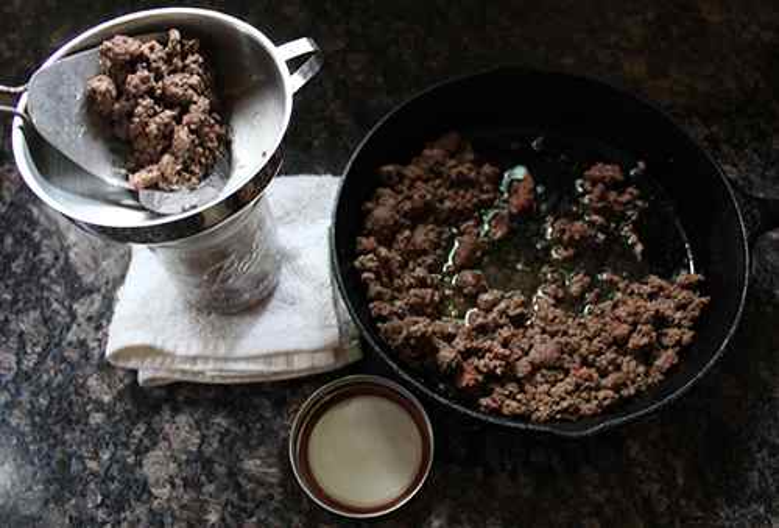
viewer distance to the small glass jar: 73.4 centimetres
measured distance the small glass jar at column 226, row 260 to the cast iron skillet at column 600, row 139: 25.5 centimetres
farther of the cast iron skillet and the metal strainer at column 239, row 214: the cast iron skillet
